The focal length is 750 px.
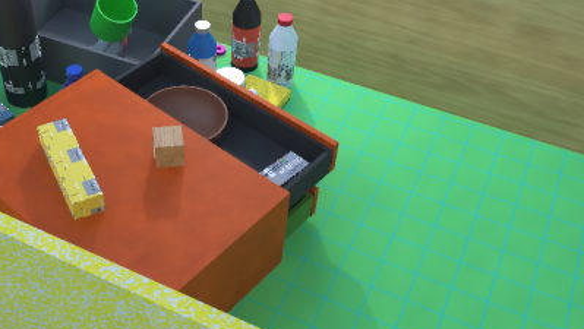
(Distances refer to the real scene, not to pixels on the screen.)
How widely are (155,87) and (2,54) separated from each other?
0.31 m

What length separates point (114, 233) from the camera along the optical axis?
3.549 feet

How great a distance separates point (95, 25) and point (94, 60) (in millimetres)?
118

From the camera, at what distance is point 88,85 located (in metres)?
1.31

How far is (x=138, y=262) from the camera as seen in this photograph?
3.444 ft

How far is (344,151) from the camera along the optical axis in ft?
4.92

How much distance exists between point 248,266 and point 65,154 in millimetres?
337

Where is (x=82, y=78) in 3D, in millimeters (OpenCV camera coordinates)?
(-381, -157, 1320)

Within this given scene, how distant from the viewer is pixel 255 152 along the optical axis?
1337 millimetres

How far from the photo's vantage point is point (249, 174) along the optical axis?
1190mm

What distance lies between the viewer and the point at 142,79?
1427mm

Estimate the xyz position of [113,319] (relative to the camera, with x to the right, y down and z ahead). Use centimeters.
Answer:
(-17.5, 15.2, 72.1)

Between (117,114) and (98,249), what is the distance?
11.46 inches

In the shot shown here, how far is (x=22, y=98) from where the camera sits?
148.9 cm

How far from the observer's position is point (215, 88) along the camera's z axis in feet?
4.54

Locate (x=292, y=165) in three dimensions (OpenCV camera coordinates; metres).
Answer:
(-0.003, 0.002, 1.269)
